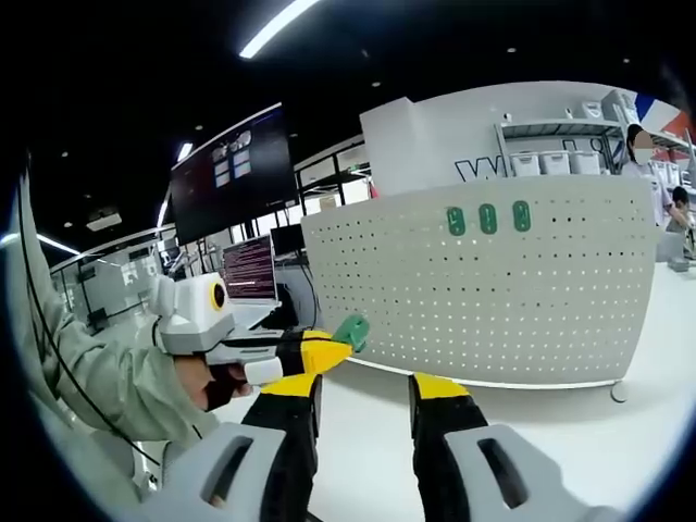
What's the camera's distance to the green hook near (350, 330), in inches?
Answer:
Around 8.0in
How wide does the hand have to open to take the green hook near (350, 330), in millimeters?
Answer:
Around 27mm
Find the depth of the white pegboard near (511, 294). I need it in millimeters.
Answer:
Around 300mm
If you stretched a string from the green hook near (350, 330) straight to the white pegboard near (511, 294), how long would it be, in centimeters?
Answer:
Around 26.1cm
